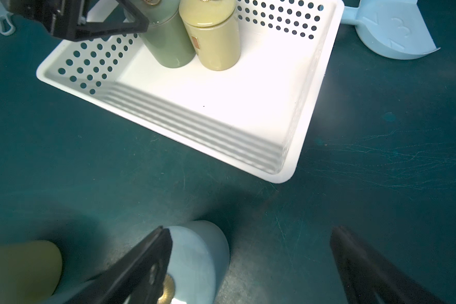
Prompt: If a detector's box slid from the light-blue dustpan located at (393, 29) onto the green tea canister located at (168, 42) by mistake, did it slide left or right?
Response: left

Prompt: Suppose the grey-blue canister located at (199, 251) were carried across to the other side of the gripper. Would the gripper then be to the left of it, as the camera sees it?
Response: yes

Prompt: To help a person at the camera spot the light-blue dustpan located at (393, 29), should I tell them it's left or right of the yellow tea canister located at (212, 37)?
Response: right

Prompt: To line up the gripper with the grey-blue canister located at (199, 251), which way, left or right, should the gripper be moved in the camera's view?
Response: left

